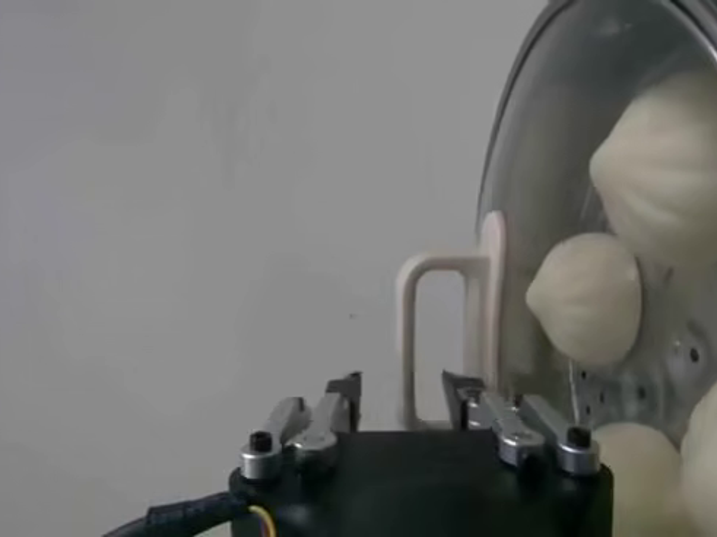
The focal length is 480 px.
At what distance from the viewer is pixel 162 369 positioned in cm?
58.0

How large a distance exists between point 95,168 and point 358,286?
321 millimetres

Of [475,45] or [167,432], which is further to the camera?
[167,432]

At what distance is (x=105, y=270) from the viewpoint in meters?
0.56

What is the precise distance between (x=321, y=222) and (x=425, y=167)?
0.13m

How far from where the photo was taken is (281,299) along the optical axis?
565 millimetres

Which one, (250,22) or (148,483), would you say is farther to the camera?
(148,483)

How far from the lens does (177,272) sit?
56.1cm

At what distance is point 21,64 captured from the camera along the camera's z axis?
1.745 ft

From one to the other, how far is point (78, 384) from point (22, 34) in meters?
0.39

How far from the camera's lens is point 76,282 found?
563 mm

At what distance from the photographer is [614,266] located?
0.26 meters

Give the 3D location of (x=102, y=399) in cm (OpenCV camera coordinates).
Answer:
(-30.8, 15.8, 58.6)

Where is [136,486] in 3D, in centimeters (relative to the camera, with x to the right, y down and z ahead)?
(-27.8, 27.3, 60.5)

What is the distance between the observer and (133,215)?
0.55 metres

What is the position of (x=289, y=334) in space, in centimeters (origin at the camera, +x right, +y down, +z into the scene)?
(-8.1, 7.9, 57.2)

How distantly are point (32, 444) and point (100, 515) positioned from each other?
12.2 centimetres

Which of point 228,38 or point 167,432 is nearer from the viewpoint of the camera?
point 228,38

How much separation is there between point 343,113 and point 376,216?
0.12 meters

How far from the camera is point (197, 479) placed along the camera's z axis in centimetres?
60.3

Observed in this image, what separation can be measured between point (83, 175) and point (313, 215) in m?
0.26
